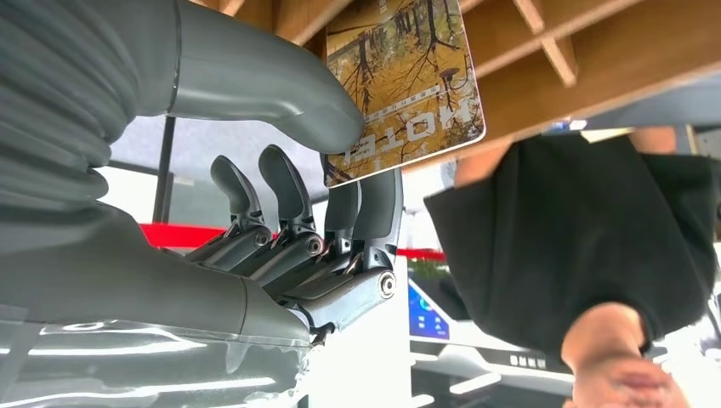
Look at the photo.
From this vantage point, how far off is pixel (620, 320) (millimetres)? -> 553 mm
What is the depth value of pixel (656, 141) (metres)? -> 0.625 m
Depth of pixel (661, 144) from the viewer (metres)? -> 0.622 m
